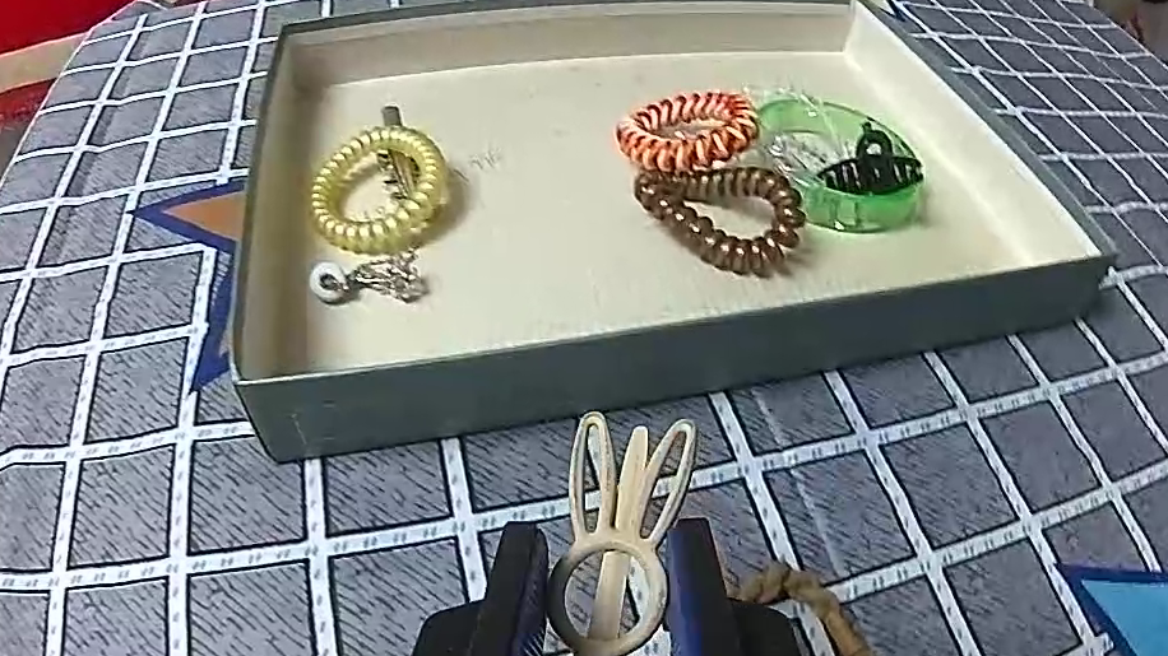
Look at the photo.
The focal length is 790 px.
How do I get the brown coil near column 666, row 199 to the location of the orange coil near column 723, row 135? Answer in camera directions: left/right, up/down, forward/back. Right 2.1 centimeters, up 2.5 centimeters, forward 0.7 centimeters
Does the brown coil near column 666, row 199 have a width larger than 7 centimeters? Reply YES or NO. NO
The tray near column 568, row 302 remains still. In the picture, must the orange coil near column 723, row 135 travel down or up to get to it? Down
